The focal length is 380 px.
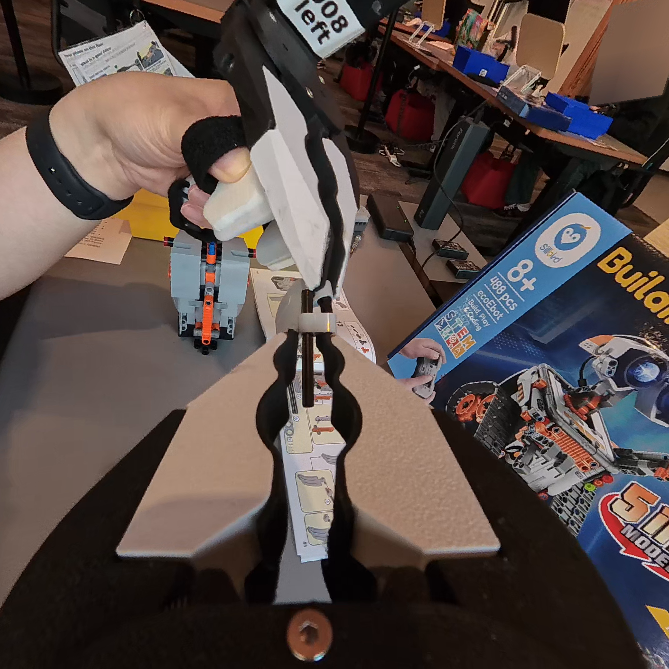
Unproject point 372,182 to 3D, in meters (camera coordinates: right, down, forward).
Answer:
(0.261, -1.054, 2.853)

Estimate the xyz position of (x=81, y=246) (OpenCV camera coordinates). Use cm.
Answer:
(-30.1, -10.2, 45.0)

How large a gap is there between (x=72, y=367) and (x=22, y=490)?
0.116 m

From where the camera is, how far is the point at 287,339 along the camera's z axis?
124mm

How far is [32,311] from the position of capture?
0.364 metres

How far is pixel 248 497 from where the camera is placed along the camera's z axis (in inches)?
2.74

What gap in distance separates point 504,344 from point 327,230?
235 millimetres

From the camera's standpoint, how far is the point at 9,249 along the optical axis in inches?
10.20

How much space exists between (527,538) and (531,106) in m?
2.290

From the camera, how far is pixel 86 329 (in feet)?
1.203

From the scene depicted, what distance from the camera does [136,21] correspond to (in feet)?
4.285

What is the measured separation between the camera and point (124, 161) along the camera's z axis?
227mm

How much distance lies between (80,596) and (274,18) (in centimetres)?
25.1

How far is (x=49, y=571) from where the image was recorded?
0.183 feet

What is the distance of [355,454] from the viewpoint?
0.265 feet

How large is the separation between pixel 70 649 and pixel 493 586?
61 mm

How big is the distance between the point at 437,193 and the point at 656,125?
8.819ft

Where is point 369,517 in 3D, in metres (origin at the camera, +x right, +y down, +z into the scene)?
(0.006, 0.034, 0.067)
